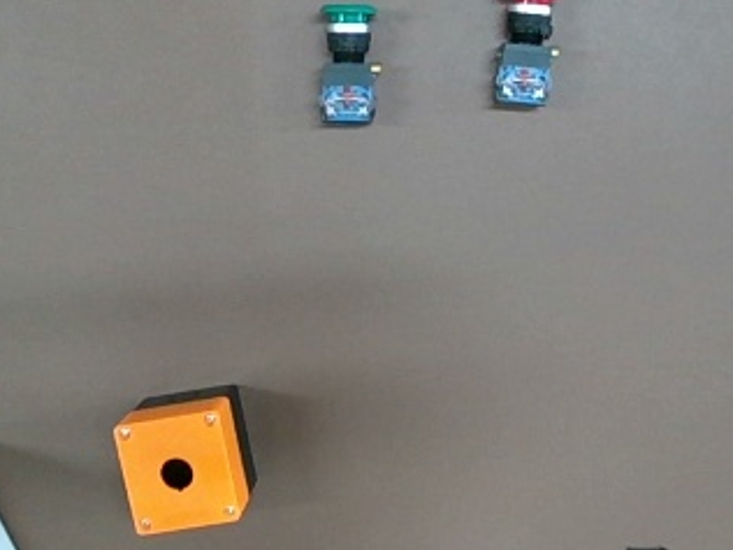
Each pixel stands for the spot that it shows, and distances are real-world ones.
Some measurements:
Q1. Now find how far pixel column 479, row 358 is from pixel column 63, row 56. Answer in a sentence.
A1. The segment joining pixel column 63, row 56 and pixel column 479, row 358 has a length of 36 cm.

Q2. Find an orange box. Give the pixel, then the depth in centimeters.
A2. column 184, row 465, 62 cm

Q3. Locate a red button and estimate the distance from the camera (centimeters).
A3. column 523, row 47, 58 cm

